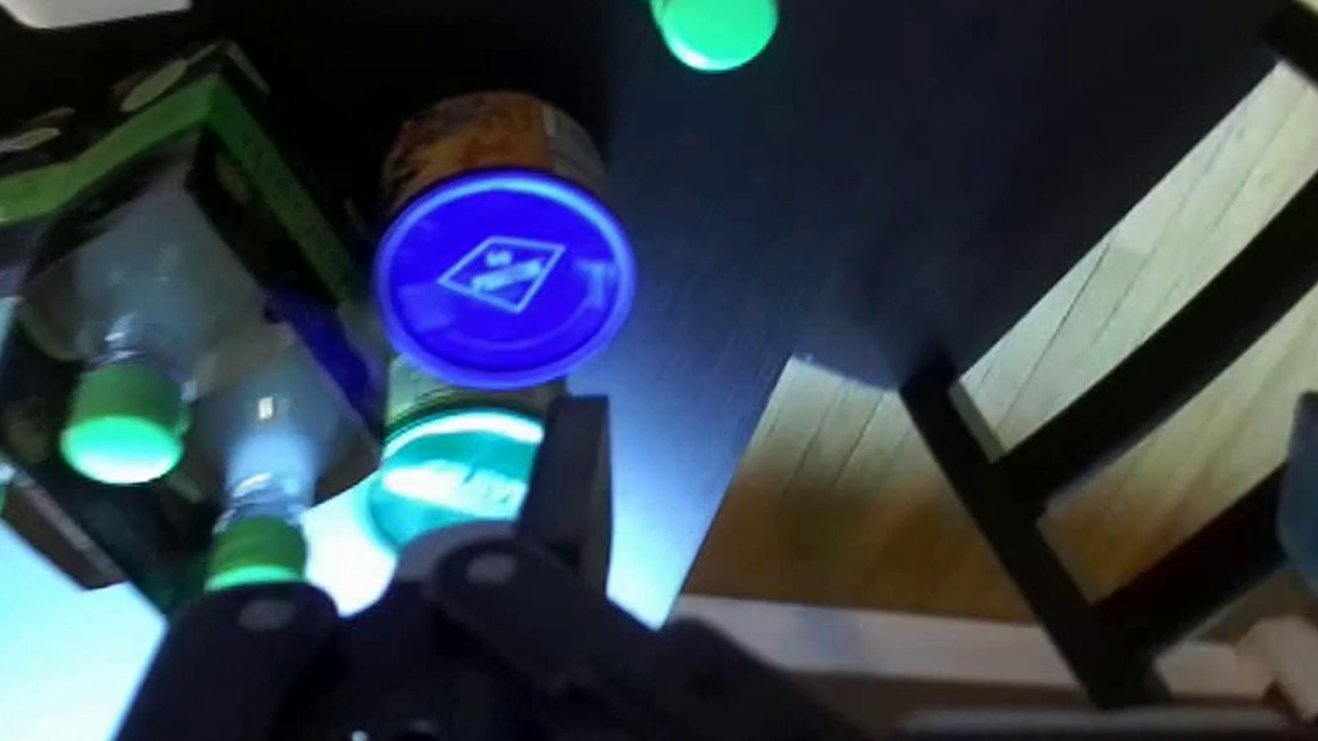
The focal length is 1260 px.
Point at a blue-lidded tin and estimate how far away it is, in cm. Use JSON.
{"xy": [508, 255], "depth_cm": 41.9}
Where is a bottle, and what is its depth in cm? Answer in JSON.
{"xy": [148, 289], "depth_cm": 34.2}
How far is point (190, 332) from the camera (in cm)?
34.9
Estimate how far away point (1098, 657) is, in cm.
77.0
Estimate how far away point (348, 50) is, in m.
0.429
